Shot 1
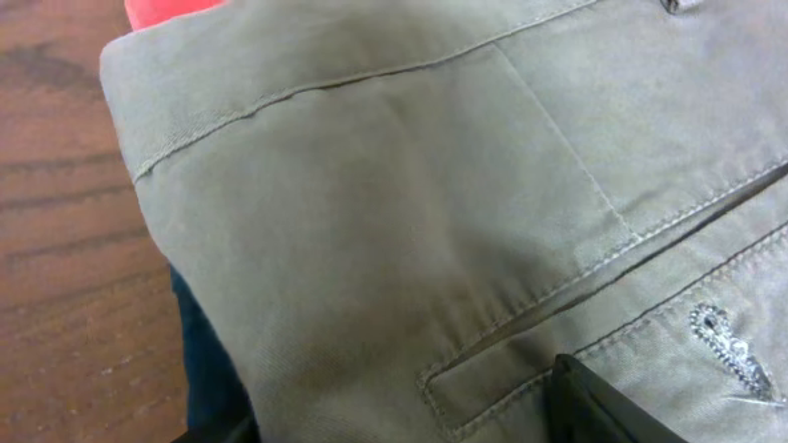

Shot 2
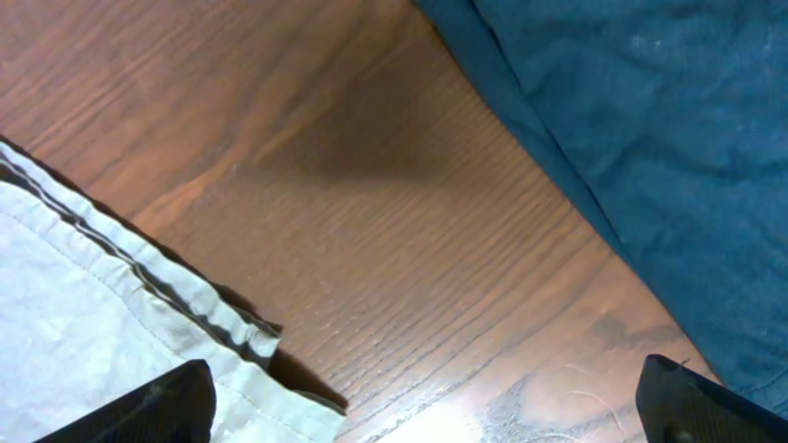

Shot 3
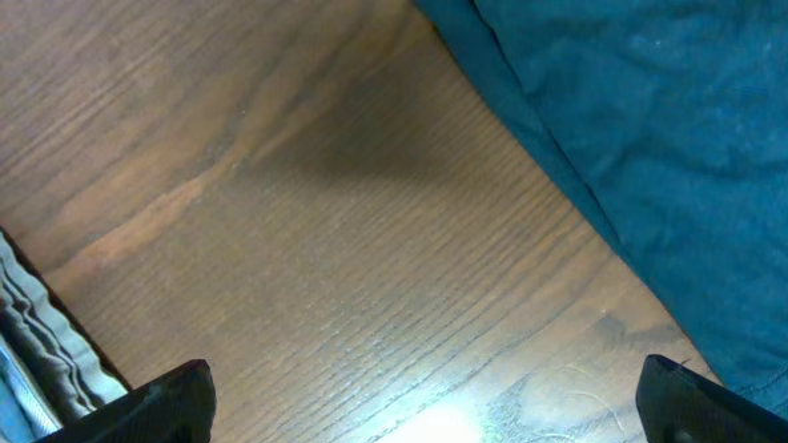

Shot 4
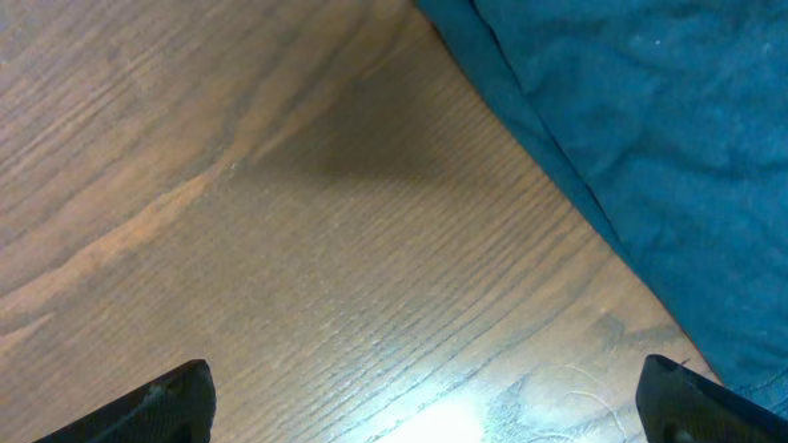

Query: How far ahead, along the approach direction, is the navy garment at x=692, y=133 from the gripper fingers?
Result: Close to 160 mm.
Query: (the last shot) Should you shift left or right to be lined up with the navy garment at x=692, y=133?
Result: That's right.
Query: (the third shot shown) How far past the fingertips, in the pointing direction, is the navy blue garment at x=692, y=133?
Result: Around 160 mm forward.
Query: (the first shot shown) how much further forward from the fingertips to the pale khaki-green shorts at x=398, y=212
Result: Close to 14 mm.
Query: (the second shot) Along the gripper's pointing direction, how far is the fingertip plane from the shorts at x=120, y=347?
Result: Estimated 115 mm.
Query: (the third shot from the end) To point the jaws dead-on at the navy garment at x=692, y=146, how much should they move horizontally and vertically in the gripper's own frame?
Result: Needs 143 mm right and 20 mm up to point at the navy garment at x=692, y=146.
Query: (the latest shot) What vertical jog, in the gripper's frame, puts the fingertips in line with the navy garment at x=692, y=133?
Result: Should be 27 mm up.
